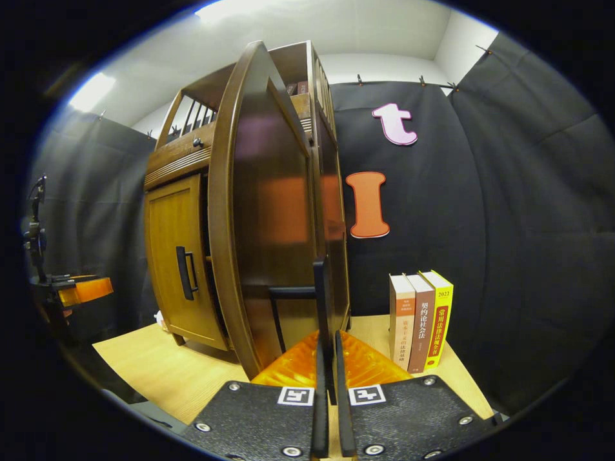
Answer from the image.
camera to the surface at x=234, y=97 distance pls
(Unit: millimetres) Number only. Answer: 91
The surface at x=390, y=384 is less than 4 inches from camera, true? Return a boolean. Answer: true
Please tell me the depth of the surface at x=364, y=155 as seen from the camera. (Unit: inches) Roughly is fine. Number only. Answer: 34
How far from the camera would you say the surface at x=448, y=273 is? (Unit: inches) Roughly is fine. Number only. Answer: 29
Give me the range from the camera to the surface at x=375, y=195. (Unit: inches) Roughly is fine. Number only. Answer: 33
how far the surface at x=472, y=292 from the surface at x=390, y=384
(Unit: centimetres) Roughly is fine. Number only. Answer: 100
